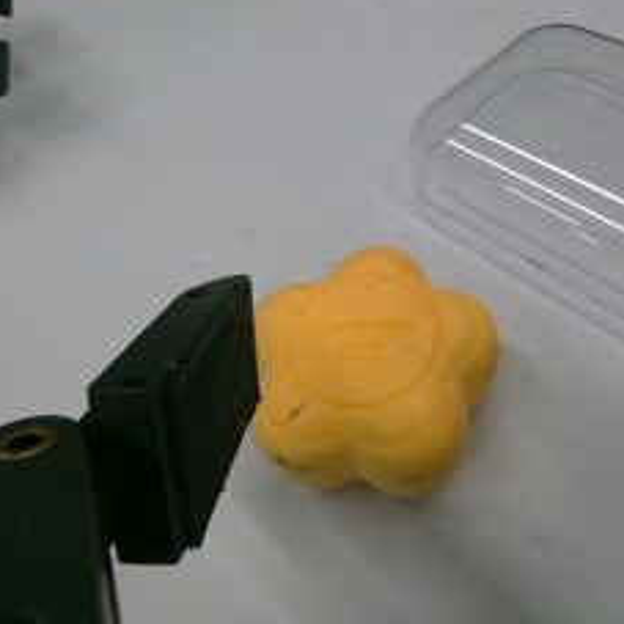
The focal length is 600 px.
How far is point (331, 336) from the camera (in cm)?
14.3
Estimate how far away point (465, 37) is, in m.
0.274
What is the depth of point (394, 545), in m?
0.147
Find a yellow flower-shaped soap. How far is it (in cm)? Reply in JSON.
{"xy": [375, 342], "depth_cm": 14.1}
